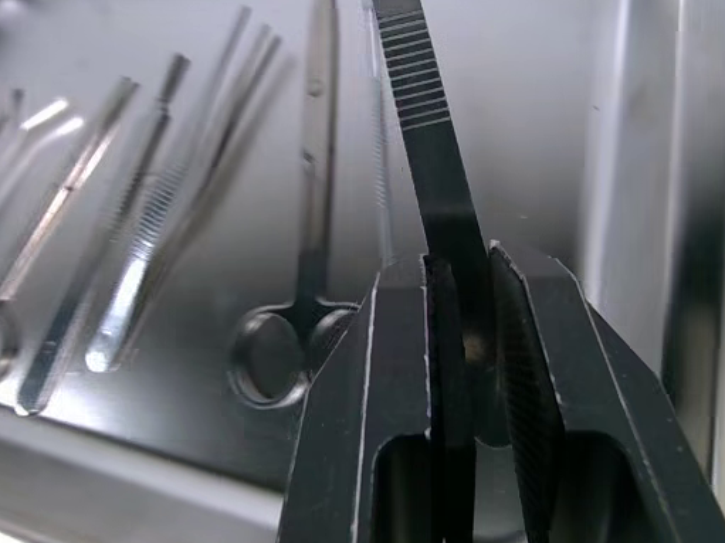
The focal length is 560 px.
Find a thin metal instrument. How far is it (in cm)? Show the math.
Pixel: (64, 335)
Edges: (28, 414), (184, 58)
Apparent span = √((184 − 28)² + (414 − 58)²) = 389 px
Real span ≈ 10.7 cm
Distance from the camera = focal length × real span / apparent span = 560 × 10.7 / 389 = 15.4 cm
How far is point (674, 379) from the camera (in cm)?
9.9
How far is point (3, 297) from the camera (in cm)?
16.0
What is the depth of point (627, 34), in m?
0.125
